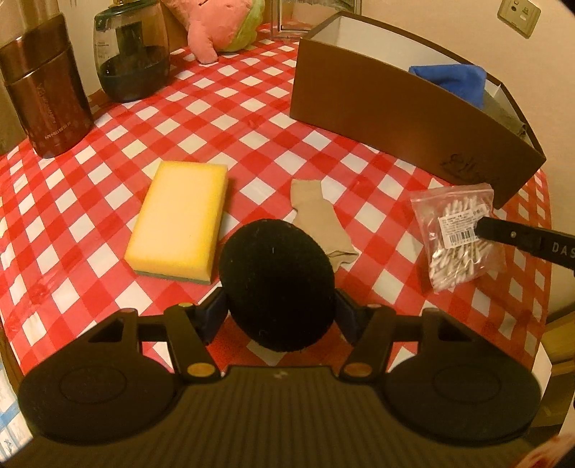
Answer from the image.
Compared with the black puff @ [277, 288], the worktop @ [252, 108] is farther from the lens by 20 cm.
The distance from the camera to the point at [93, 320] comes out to 18 cm.
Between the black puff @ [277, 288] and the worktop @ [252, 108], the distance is 29 cm.
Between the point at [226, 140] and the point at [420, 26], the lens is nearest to the point at [226, 140].
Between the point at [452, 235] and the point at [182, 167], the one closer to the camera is the point at [452, 235].
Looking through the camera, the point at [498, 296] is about 23 cm away.
